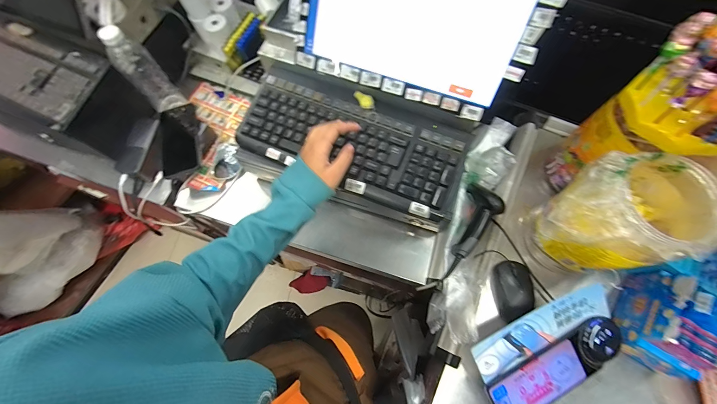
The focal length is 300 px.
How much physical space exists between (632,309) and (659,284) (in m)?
0.058

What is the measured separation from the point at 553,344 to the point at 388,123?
17.25 inches

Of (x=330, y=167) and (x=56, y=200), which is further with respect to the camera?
(x=56, y=200)

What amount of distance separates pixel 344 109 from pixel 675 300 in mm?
593

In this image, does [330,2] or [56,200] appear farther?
[56,200]

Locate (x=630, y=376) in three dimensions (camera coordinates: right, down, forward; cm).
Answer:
(46.1, 29.5, 51.5)

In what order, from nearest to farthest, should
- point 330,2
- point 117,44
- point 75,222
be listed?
point 330,2 → point 117,44 → point 75,222

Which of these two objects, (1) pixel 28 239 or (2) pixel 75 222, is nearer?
(1) pixel 28 239

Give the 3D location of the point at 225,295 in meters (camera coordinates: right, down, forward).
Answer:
(-0.171, 0.120, 0.390)

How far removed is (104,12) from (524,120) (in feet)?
2.816

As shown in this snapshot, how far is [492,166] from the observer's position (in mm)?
637

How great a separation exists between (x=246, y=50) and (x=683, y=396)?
104.3 cm

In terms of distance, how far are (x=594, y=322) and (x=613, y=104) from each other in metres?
0.347

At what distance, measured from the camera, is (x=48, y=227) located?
112.8 centimetres

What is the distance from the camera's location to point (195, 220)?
743 millimetres

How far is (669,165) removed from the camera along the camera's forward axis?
415 mm

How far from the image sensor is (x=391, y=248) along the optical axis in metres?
0.605

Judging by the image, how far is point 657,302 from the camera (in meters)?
0.486

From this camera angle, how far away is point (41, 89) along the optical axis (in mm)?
573

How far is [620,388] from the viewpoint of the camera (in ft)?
1.672

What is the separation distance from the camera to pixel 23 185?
3.732ft

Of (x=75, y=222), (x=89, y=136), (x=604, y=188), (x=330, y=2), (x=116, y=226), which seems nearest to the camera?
(x=604, y=188)

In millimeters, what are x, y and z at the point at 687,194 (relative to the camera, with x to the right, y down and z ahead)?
(457, -10, 423)
